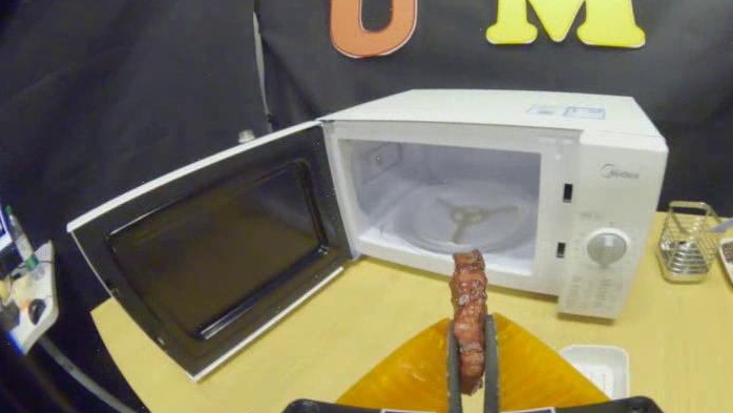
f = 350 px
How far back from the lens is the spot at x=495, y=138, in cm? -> 31.6 centimetres
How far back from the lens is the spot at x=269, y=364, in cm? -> 37.5 centimetres
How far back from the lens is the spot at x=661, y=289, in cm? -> 31.7 centimetres
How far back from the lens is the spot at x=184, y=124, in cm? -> 98.7 centimetres
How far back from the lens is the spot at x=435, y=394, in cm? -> 8.6 centimetres
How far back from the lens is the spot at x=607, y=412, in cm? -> 5.3 centimetres
